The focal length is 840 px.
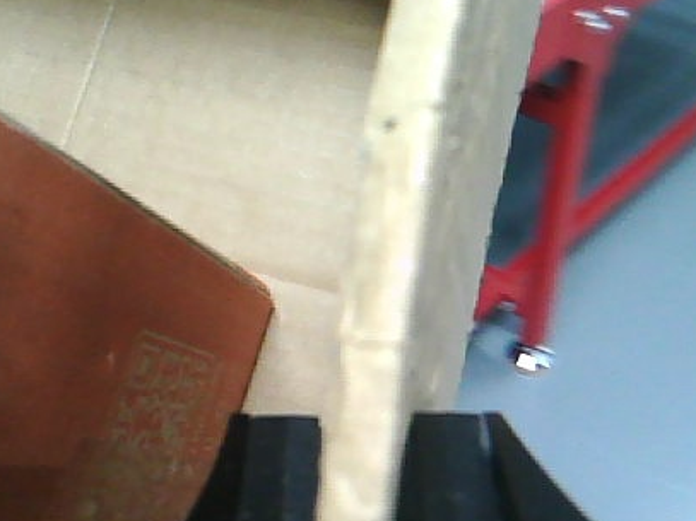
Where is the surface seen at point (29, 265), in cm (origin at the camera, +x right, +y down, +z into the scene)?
(-5.6, 0.1, 15.1)

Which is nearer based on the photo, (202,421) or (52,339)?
(52,339)

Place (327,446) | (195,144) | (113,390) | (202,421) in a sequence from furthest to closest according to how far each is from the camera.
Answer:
(195,144) > (202,421) > (113,390) > (327,446)

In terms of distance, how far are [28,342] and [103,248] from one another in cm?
2.3

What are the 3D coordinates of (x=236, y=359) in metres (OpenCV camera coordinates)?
(-0.033, 0.029, 0.253)

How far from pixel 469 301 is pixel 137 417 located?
80 millimetres

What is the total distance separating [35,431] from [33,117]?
170 millimetres

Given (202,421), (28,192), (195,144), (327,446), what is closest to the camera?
(327,446)

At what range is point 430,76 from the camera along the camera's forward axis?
0.11m

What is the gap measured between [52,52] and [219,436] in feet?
0.52

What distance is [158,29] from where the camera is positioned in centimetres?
30.5

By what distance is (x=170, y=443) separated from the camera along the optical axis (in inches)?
8.34

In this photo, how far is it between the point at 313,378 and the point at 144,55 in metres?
0.13

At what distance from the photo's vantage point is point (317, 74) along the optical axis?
0.28m

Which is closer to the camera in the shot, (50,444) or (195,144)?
(50,444)

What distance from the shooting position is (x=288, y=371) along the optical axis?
28.7 centimetres

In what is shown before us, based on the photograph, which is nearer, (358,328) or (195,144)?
(358,328)

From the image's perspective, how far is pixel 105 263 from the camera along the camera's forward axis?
0.17 metres

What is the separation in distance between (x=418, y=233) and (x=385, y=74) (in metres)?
0.02

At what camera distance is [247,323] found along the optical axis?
0.25 m

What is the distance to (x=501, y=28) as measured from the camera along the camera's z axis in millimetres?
150

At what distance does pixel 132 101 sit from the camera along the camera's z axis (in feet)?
0.98

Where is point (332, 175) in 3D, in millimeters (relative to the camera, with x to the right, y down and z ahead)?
(-5, -30, 293)
